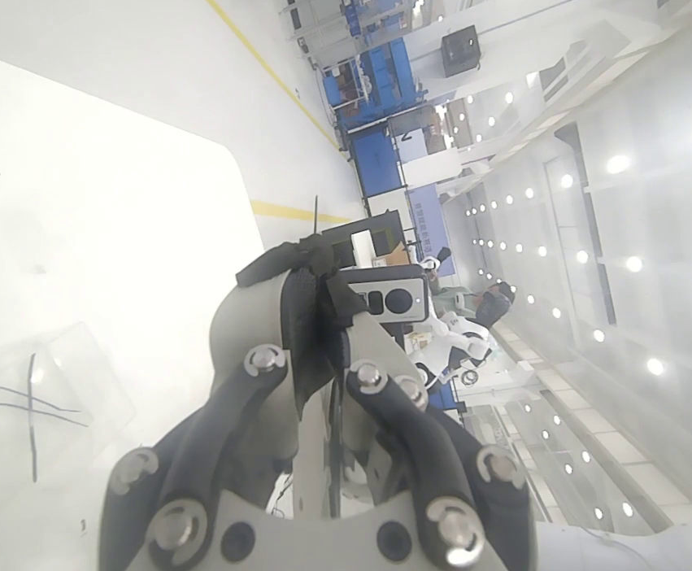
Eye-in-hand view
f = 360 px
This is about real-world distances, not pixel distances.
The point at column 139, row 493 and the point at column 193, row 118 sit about 2.2 m from each other.
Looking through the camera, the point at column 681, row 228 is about 4.5 m away.
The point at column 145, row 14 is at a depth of 1.7 m.
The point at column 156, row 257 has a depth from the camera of 0.4 m.
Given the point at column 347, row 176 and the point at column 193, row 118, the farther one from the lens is the point at column 347, row 176.
